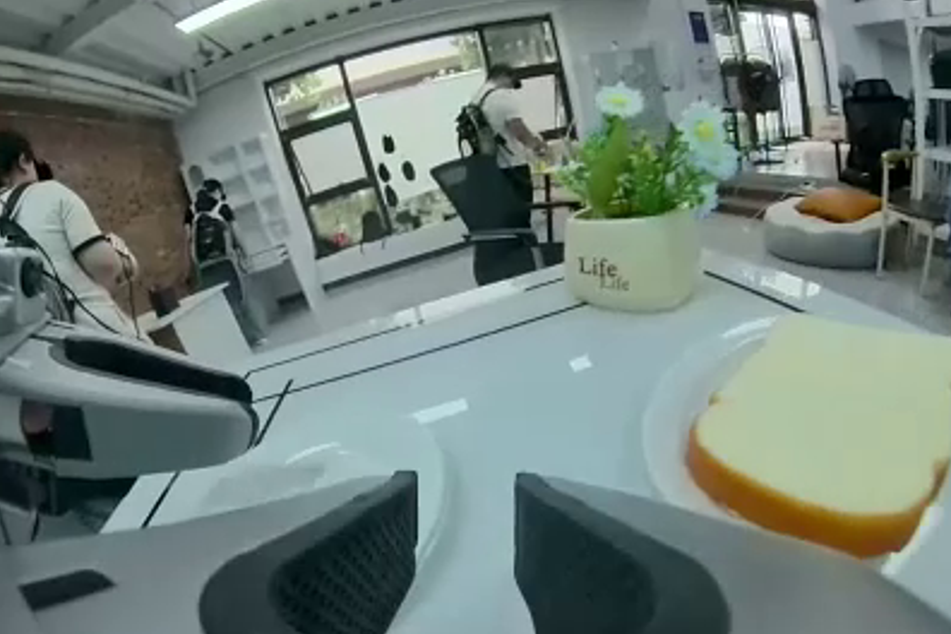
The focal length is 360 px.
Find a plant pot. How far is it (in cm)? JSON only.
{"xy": [620, 262], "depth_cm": 27.7}
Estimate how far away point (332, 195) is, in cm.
399.3
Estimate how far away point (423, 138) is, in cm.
399.9
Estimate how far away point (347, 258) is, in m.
4.11
